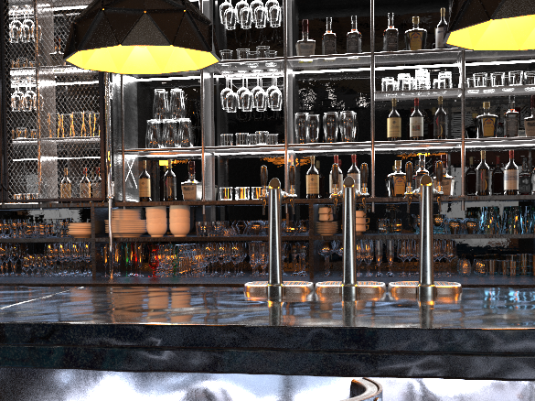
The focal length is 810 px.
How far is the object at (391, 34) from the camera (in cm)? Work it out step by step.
Edges: (391, 12), (390, 52)
Physical size ~ 25.9 cm
Apparent size = sqrt((391 - 390)**2 + (52 - 12)**2) = 40 px
Depth = focal length * physical size / apparent size = 810 * 25.9 / 40 = 524.5 cm
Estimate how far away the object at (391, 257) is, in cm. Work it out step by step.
Edges: (391, 239), (390, 276)
Physical size ~ 24.1 cm
Apparent size = sqrt((391 - 390)**2 + (276 - 239)**2) = 37 px
Depth = focal length * physical size / apparent size = 810 * 24.1 / 37 = 527.6 cm
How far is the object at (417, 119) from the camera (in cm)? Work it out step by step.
Edges: (416, 98), (416, 139)
Physical size ~ 27.5 cm
Apparent size = 139 - 98 = 41 px
Depth = focal length * physical size / apparent size = 810 * 27.5 / 41 = 543.3 cm
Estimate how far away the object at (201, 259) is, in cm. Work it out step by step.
Edges: (202, 243), (202, 275)
Physical size ~ 22.7 cm
Apparent size = 275 - 243 = 32 px
Depth = focal length * physical size / apparent size = 810 * 22.7 / 32 = 574.6 cm
